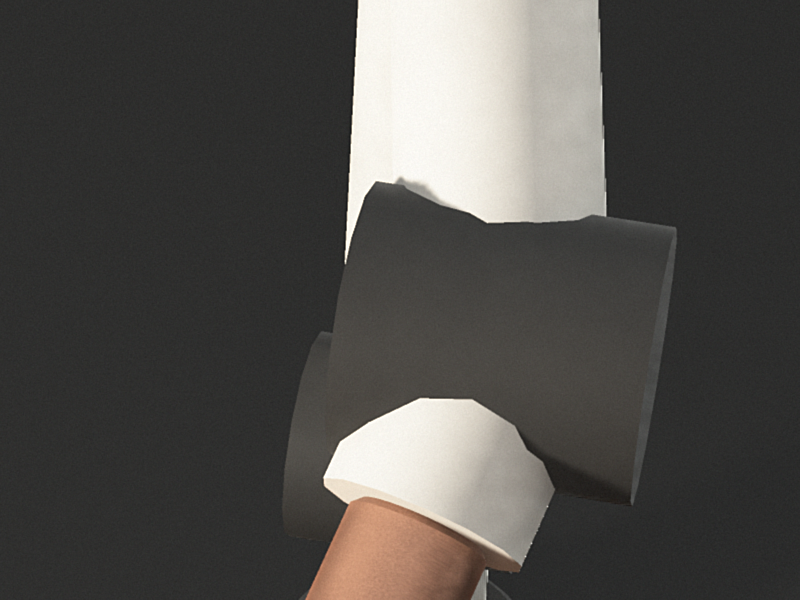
which nearer point (x=88, y=574) vs point (x=586, y=364) - Point (x=586, y=364).
camera proximity point (x=475, y=593) vs point (x=495, y=202) - Point (x=495, y=202).
camera-to-point (x=491, y=599) distance - 5 ft.
camera-to-point (x=214, y=276) distance - 6 ft.
